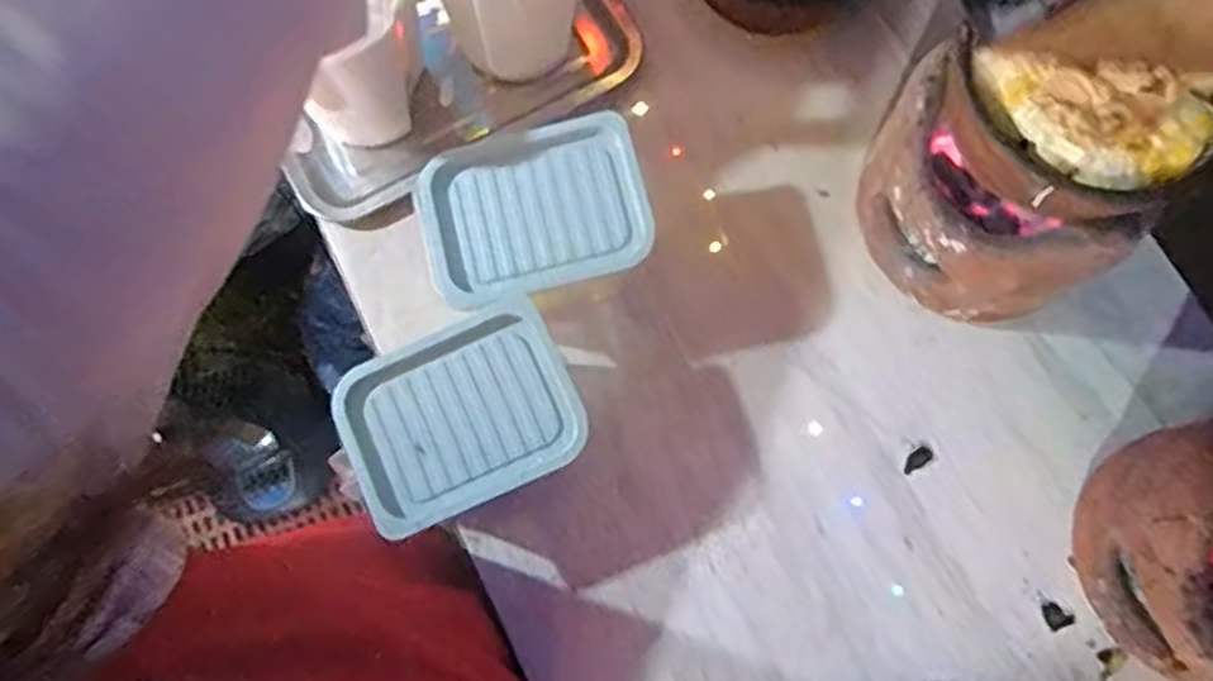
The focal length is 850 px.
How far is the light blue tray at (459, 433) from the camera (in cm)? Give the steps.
Edge pixels: (349, 464), (565, 364)
Real size ≈ 15.6 cm
Apparent size = √((565 - 349)² + (464 - 364)²) = 238 px
Distance from the camera = focal length · real size / apparent size = 850 · 15.6 / 238 = 55.7 cm
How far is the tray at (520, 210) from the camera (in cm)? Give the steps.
Edge pixels: (423, 240), (644, 184)
Real size ≈ 15.8 cm
Apparent size = √((644 - 423)² + (240 - 184)²) = 228 px
Distance from the camera = focal length · real size / apparent size = 850 · 15.8 / 228 = 58.9 cm
